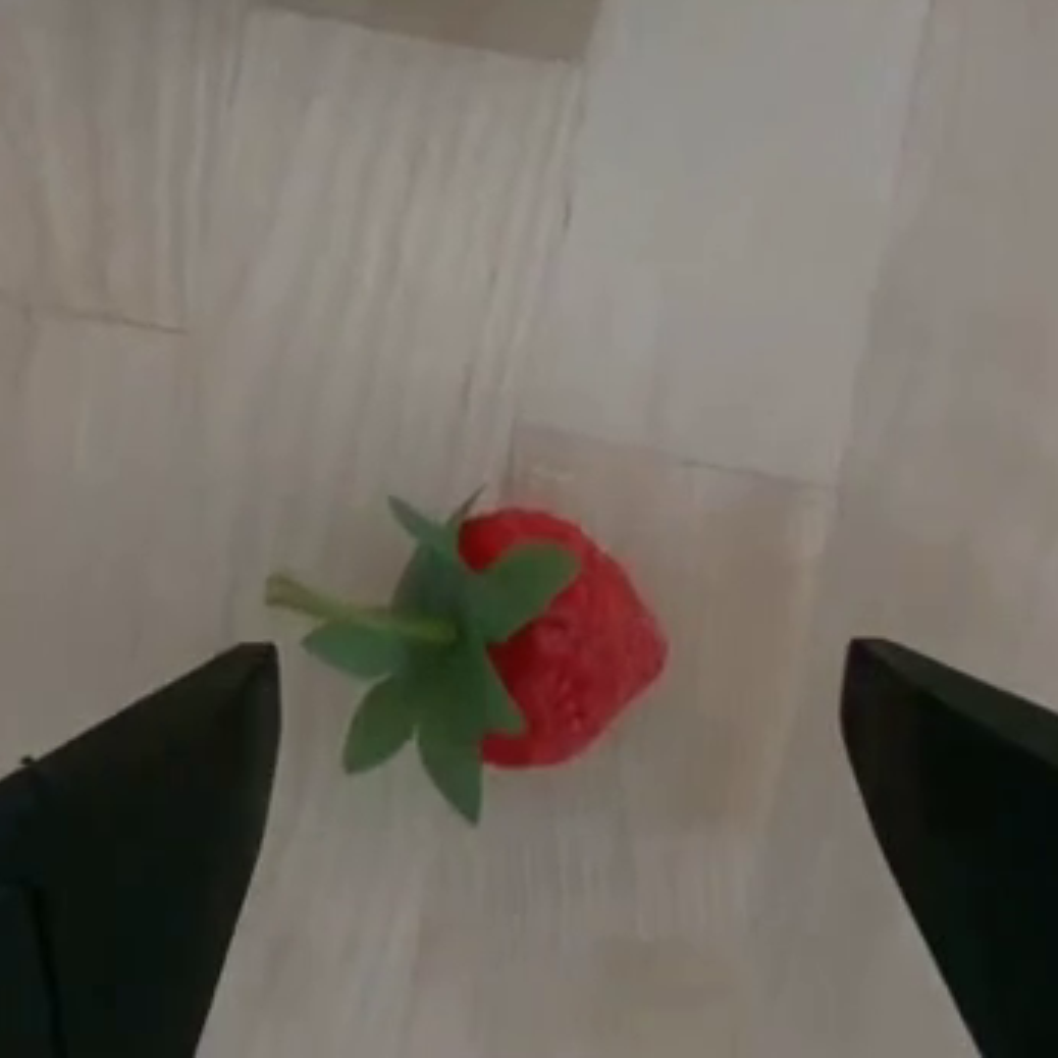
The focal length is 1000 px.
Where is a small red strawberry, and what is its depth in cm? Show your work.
Location: (509, 649)
Endpoints: (359, 708), (603, 551)
Size in pixels = √((603 − 359)² + (708 − 551)²) = 290 px
Real size ≈ 3.6 cm
Depth = focal length × real size ÷ size in pixels = 1000 × 3.6 ÷ 290 = 12.4 cm
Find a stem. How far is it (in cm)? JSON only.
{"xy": [292, 594], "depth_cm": 13.5}
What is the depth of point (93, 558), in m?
0.137
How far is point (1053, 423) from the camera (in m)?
0.144
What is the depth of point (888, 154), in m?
0.141
